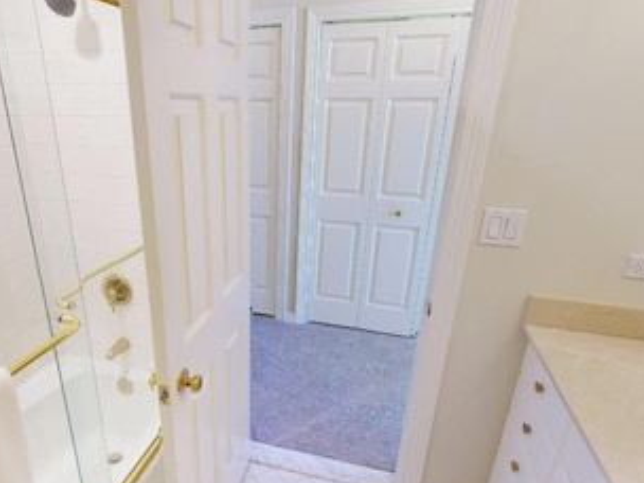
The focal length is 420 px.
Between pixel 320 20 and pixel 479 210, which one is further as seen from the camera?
pixel 320 20

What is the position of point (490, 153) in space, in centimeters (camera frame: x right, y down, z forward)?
(45, -24, 137)

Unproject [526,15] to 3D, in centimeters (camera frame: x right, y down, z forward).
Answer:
(49, -57, 127)

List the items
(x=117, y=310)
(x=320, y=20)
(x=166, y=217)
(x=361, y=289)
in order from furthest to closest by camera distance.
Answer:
(x=361, y=289), (x=320, y=20), (x=117, y=310), (x=166, y=217)

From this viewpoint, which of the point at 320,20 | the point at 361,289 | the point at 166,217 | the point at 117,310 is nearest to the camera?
the point at 166,217

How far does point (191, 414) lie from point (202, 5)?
3.23ft

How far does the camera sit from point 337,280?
302 centimetres

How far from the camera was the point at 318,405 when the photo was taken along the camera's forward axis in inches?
88.2

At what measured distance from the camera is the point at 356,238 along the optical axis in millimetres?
2917

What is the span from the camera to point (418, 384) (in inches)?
63.1

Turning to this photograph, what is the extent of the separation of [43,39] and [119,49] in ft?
0.94

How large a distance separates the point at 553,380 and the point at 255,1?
2451mm

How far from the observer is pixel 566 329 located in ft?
4.83

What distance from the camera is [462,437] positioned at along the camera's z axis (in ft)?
5.40

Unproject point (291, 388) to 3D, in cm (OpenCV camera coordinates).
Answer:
(-21, 85, 235)

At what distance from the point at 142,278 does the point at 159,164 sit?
1039mm

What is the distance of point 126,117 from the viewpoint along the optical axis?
156 centimetres

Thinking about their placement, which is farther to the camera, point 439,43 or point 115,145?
point 439,43

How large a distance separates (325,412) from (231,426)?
2.77 ft

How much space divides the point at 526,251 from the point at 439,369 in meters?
0.49

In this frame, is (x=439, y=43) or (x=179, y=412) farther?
(x=439, y=43)

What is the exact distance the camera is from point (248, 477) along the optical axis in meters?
1.71

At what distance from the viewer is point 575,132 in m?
1.34
